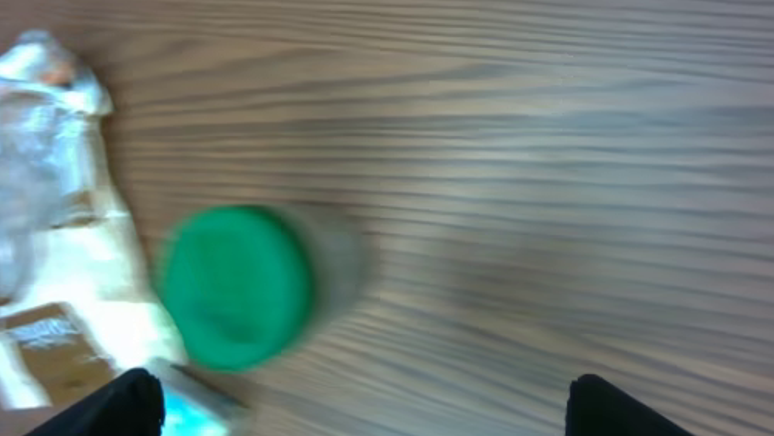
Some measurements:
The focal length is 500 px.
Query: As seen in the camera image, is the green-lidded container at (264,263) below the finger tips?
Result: No.
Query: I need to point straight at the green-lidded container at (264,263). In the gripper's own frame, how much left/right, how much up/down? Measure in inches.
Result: Left 1.7 inches, down 0.9 inches.
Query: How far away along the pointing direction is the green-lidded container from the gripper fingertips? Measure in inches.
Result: Around 3.6 inches.
